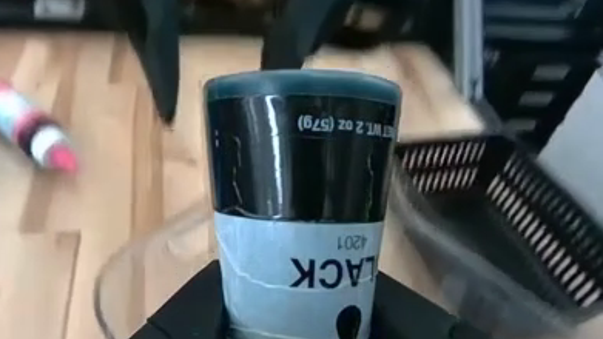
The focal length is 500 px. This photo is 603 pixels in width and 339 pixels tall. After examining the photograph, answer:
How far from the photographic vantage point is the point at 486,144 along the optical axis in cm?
41.0

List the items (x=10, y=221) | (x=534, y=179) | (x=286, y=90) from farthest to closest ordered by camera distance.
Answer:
1. (x=534, y=179)
2. (x=10, y=221)
3. (x=286, y=90)

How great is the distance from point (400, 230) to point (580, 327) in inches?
5.16

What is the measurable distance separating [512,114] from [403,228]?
0.41m

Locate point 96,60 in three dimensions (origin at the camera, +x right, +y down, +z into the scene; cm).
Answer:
(-20.7, -11.0, 48.6)

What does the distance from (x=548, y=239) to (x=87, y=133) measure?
36.6cm

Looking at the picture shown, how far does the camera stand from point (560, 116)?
729mm

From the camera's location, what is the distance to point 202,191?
37.9 cm

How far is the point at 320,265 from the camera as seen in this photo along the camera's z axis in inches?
2.73

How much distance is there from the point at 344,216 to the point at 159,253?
0.28 m

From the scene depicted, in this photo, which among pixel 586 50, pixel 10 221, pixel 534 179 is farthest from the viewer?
pixel 586 50

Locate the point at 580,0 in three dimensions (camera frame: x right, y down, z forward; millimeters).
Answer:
(353, -215, 688)

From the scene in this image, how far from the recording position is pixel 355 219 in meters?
0.07

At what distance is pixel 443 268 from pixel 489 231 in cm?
7.8

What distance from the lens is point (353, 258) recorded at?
0.07 metres

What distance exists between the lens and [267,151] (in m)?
0.07

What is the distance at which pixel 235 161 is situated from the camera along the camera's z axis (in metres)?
0.07

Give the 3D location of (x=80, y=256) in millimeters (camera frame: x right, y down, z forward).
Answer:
(-147, 58, 315)

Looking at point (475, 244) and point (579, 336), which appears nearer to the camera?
point (579, 336)

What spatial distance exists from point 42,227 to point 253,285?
30.9cm

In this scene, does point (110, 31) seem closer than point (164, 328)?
No

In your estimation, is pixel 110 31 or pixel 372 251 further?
pixel 110 31

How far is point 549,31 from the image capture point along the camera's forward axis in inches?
26.21
